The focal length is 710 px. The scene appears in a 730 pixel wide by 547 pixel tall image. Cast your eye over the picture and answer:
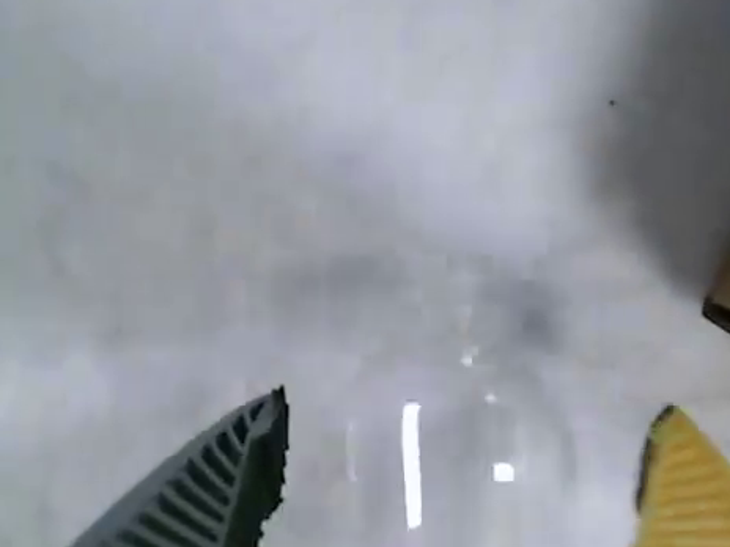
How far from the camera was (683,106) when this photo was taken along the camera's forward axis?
0.144 metres

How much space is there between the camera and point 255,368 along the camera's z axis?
5.68 inches

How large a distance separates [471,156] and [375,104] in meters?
0.021

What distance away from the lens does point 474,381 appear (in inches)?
5.83

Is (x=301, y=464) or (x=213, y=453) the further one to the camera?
(x=301, y=464)

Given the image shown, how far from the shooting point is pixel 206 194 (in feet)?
0.457

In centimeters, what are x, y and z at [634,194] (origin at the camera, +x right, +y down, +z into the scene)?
(5.4, -1.6, 14.6)

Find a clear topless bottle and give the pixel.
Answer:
(457,470)

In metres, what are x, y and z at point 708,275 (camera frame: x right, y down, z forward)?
(0.071, 0.001, 0.149)

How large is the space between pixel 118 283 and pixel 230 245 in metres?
0.023

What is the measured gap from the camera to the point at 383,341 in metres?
0.146

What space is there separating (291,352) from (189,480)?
4.7 centimetres

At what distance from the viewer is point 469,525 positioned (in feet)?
0.498

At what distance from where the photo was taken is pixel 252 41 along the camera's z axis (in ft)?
0.448

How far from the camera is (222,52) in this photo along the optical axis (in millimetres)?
136

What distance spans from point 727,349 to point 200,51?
12.3 centimetres

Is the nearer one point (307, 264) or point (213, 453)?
point (213, 453)
